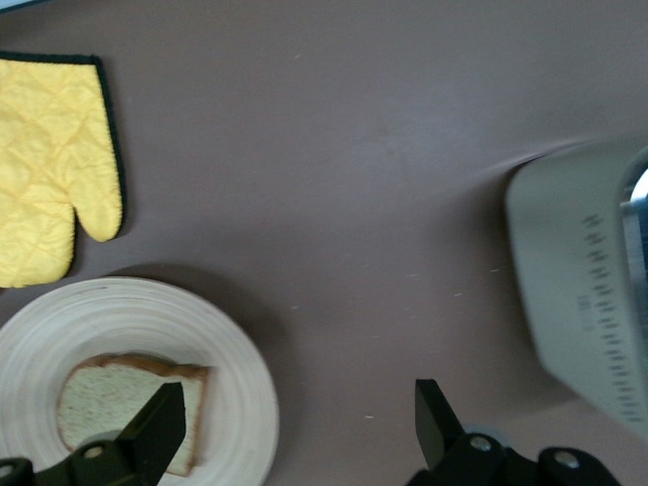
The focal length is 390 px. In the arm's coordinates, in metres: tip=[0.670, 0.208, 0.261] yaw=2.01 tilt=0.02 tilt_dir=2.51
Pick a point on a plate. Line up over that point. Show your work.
Plate: pixel (82, 321)
Going straight down, the gripper lands at: (310, 273)
Offset right in the picture ≈ -0.231 m
Offset up in the picture ≈ -0.041 m
Picture right, in the arm's axes = (cos(yaw), sin(yaw)) = (cos(2.01), sin(2.01)) = (-0.425, 0.905)
Picture up, in the arm's axes = (-sin(yaw), cos(yaw)) = (-0.905, -0.425)
Move = offset right × picture right + offset up × picture up = -0.231 × (-0.425, 0.905) + (-0.041) × (-0.905, -0.425) = (0.135, -0.192) m
Goal = tip + move = (0.670, 0.208) + (0.135, -0.192) = (0.805, 0.016) m
Length of the move = √(0.135² + (-0.192)²) = 0.235 m
Lined up to begin with (within 0.02 m)? 0.235 ≥ 0.02, so no
